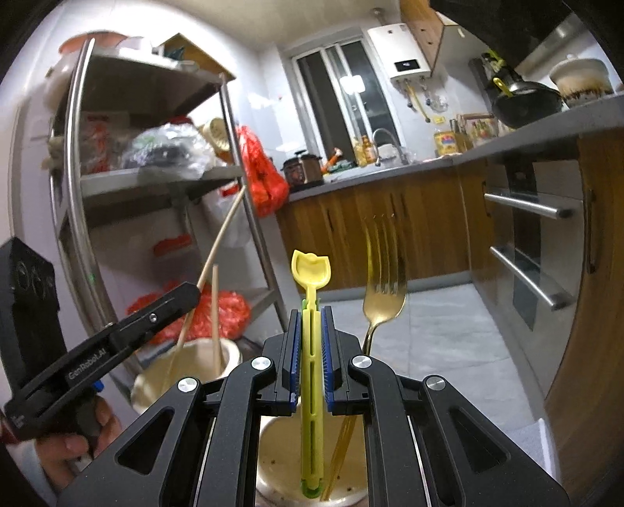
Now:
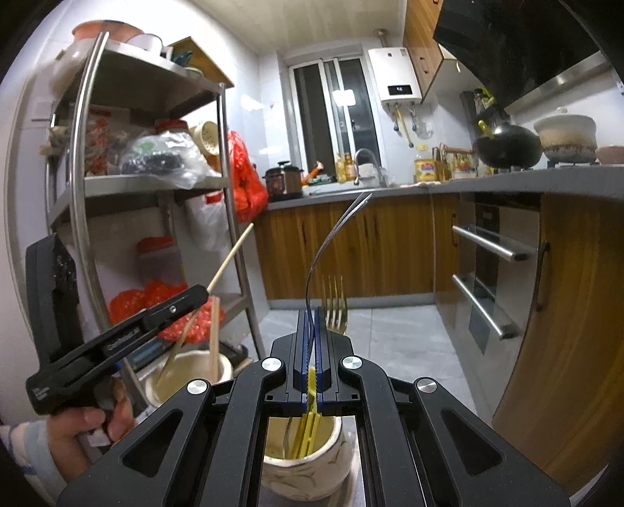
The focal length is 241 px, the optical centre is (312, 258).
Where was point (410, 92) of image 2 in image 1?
[417, 66]
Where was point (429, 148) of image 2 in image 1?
[446, 120]
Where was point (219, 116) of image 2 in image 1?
[224, 108]
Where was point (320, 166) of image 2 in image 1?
[338, 152]
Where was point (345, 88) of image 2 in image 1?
[352, 73]
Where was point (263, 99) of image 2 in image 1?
[271, 94]
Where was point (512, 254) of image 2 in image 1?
[556, 210]
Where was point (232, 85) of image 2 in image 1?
[234, 77]
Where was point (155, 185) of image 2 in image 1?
[160, 178]
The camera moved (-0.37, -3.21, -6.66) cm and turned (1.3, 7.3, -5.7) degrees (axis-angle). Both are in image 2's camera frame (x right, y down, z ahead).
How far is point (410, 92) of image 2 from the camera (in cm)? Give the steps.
Same point in image 1: (417, 66)
Lens distortion: too large to triangulate
Depth ~ 146.4 cm
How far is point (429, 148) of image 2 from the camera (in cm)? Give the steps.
Same point in image 1: (446, 120)
Lens distortion: too large to triangulate
Depth ~ 154.2 cm
